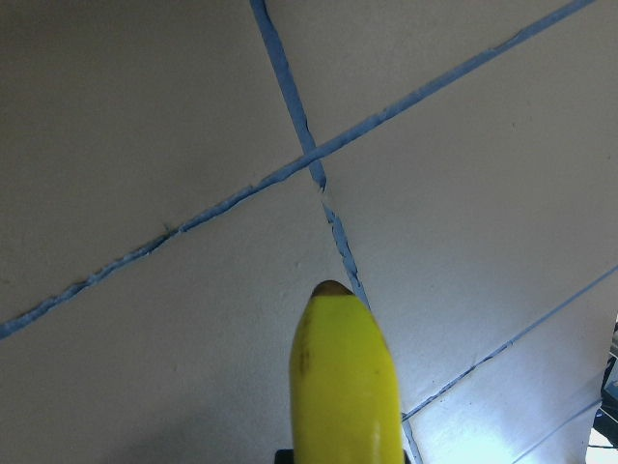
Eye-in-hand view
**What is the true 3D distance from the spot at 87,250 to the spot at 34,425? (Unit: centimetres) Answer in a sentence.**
The actual distance between the spot at 87,250 and the spot at 34,425 is close to 14.7 centimeters.

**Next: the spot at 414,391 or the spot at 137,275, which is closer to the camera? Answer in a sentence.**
Between the spot at 414,391 and the spot at 137,275, the lens is nearest to the spot at 137,275.

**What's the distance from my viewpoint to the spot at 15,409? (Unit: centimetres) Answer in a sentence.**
Measured from the camera, the spot at 15,409 is 30.6 centimeters away.

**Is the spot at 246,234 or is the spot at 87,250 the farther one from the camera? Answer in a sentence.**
Of the two, the spot at 246,234 and the spot at 87,250, the farther is the spot at 246,234.

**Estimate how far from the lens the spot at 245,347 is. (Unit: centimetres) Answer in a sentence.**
The spot at 245,347 is at a depth of 37.9 centimeters.

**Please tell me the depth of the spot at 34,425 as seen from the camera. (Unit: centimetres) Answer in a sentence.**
The camera is separated from the spot at 34,425 by 32.0 centimeters.

